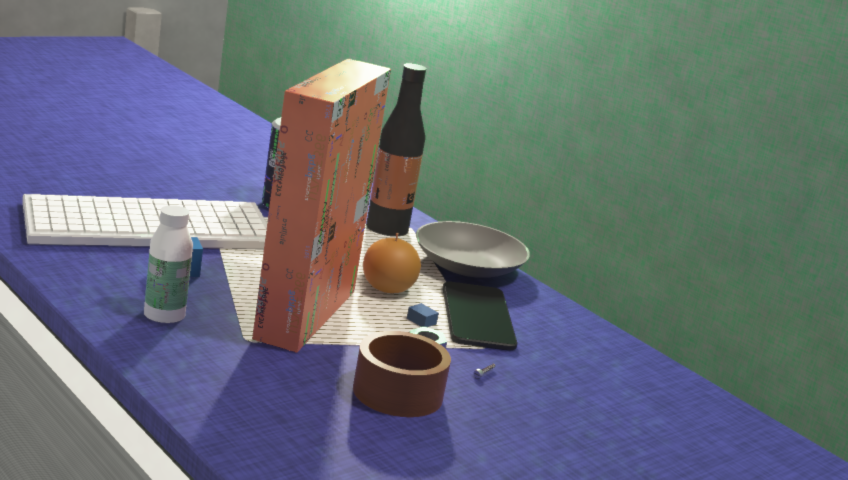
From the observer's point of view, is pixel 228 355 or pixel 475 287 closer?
pixel 228 355

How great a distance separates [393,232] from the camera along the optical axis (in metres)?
1.625

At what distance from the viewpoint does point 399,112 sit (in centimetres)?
157.7

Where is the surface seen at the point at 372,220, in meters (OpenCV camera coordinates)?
(-0.070, -0.027, 1.629)

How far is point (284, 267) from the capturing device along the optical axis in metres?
1.239

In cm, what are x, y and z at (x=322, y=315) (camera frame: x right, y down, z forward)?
(-11.3, 8.4, 132.5)

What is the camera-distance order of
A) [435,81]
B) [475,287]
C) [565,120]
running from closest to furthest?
[475,287], [565,120], [435,81]

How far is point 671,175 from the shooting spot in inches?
66.38

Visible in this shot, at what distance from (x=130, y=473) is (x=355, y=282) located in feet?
2.327

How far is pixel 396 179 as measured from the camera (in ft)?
5.236

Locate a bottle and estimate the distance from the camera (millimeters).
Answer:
[399,159], 1586 millimeters

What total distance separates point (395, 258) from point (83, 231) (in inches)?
14.84

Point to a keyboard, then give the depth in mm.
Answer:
[138,221], 1480 mm

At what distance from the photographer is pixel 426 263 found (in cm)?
155.9

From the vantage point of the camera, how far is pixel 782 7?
1.522 m

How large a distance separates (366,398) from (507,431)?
145mm

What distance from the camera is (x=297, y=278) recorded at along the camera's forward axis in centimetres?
123.9

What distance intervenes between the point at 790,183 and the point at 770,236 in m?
0.077

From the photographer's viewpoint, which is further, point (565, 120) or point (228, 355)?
point (565, 120)
